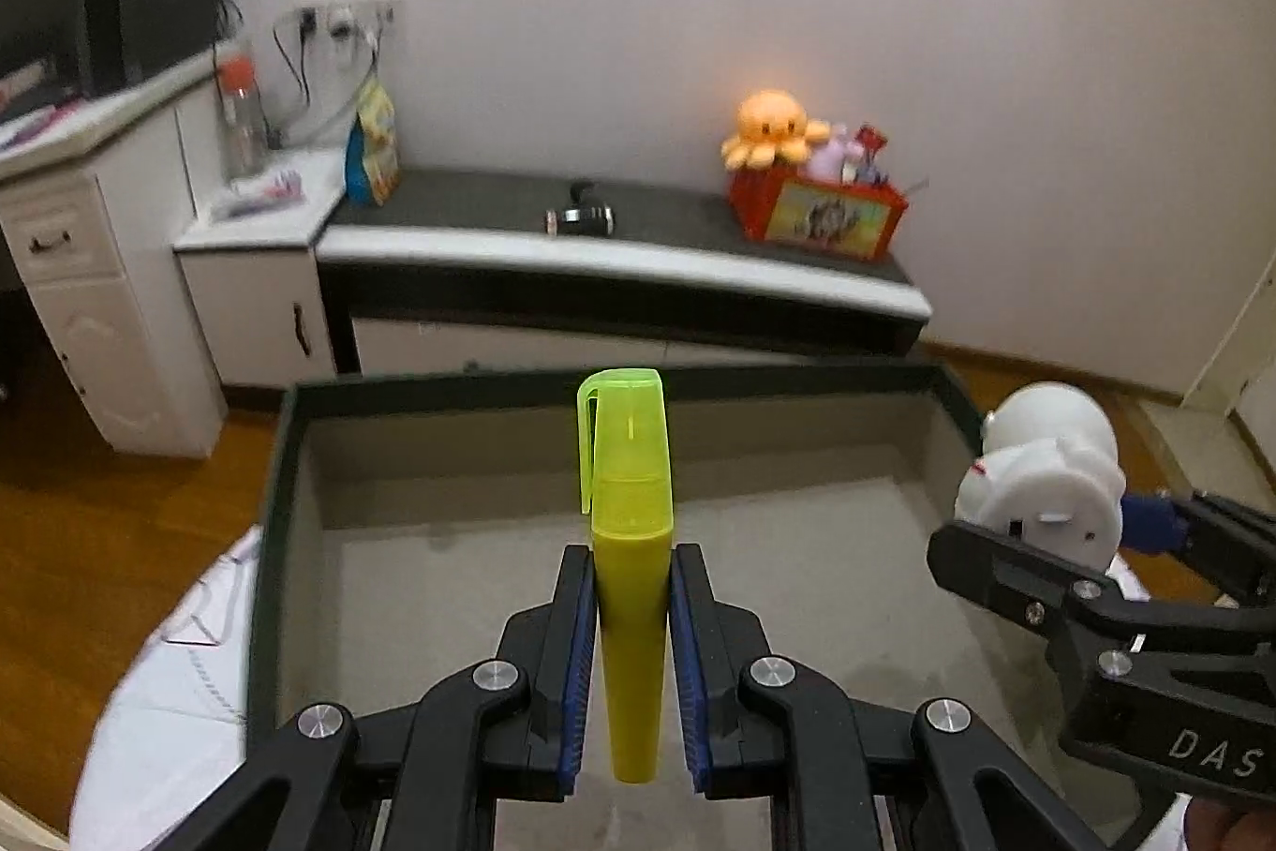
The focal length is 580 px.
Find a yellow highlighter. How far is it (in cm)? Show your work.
Location: (620, 404)
Opposite edges: (595, 578), (668, 573)
Size in the image = √((668 - 595)² + (578 - 573)²) = 73 px
Physical size ≈ 1.4 cm
Depth = focal length × physical size / size in the image = 580 × 1.4 / 73 = 11.1 cm
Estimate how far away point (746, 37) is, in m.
0.966
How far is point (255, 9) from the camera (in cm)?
77.5
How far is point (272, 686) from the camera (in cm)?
11.4
